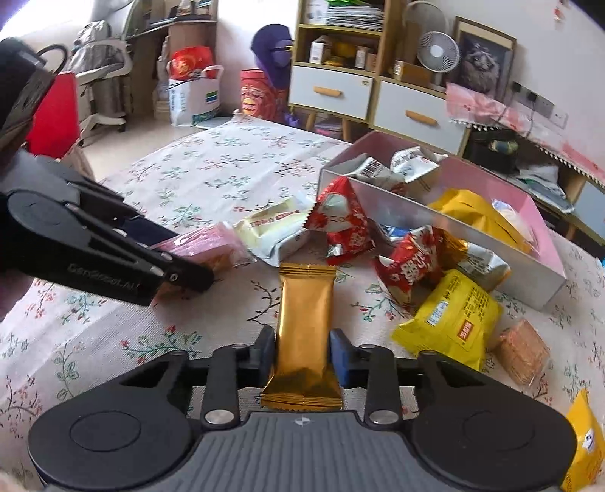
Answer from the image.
[request] I'm wondering how far the gold bar at <304, 303> is from pixel <292, 450>. Give it in centimeters. Round it.
[reply] 10 cm
[request] I'm wondering how far pixel <125, 94> is from pixel <459, 350>. Give it in centimeters. Round it.
[reply] 255 cm
[request] I'm wondering how far pixel <155, 266> is from pixel <485, 141>. Give it in centimeters. Round it.
[reply] 112 cm
[request] I'm wondering how far pixel <446, 125> is from pixel <328, 295>. Give it in centimeters. Round it.
[reply] 105 cm
[request] Of pixel <485, 141> and the gold bar at <304, 303>, which one is farther from the camera?
[reply] Pixel <485, 141>
[request] Of the two, pixel <155, 266> and pixel <292, 450>, which one is farther back?
[reply] Pixel <155, 266>
[request] Which lies at the greater depth: pixel <125, 94> or pixel <328, 295>?
[reply] Pixel <125, 94>
